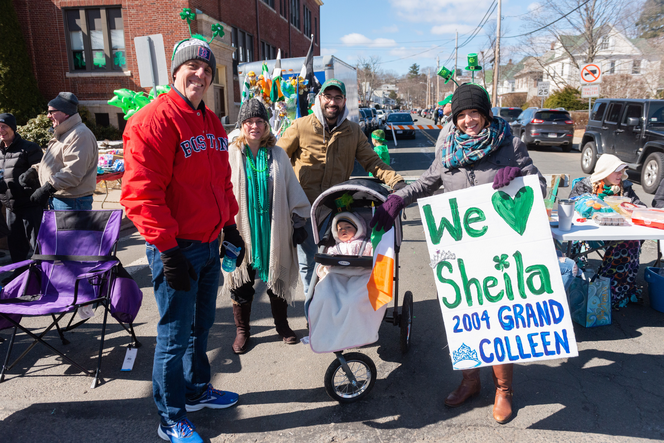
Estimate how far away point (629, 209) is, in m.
4.074
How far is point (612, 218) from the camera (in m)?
3.910
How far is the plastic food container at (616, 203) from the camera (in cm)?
423.4
